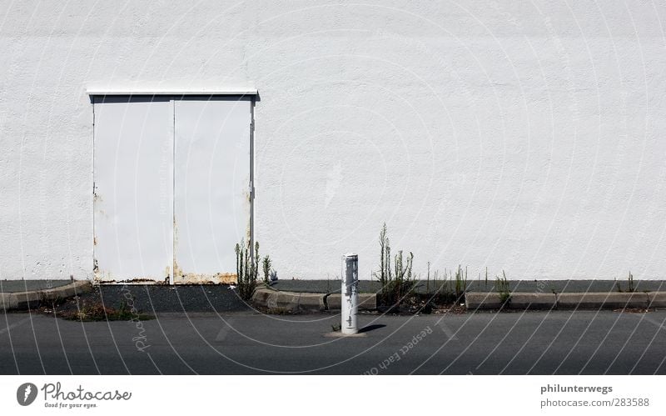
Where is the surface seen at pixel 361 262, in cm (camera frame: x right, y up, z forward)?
(44, -82, 1369)

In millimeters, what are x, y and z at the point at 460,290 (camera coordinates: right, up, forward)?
(1776, -1145, 12492)

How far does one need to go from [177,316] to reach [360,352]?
344 centimetres

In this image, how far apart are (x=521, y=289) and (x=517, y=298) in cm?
98

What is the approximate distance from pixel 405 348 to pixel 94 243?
643cm

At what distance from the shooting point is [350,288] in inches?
397

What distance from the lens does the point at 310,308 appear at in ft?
38.7

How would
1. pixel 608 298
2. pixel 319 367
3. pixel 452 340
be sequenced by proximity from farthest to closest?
1. pixel 608 298
2. pixel 452 340
3. pixel 319 367

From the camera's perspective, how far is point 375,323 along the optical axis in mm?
10977

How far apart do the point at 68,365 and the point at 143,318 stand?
10.2 ft

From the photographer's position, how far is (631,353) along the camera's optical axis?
345 inches

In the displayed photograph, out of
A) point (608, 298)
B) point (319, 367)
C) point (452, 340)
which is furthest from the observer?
point (608, 298)

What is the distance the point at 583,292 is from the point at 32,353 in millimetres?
7208

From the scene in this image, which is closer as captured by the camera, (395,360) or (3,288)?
(395,360)

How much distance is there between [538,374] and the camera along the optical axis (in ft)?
25.5

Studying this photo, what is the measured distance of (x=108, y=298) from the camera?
42.0 feet

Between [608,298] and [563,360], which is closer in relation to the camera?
[563,360]

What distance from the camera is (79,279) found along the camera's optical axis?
13789 millimetres

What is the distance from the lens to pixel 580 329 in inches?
403

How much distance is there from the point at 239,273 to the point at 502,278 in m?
3.97

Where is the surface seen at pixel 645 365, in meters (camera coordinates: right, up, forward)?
(2.85, -1.43, 8.19)

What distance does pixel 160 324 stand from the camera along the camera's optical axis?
10.8m
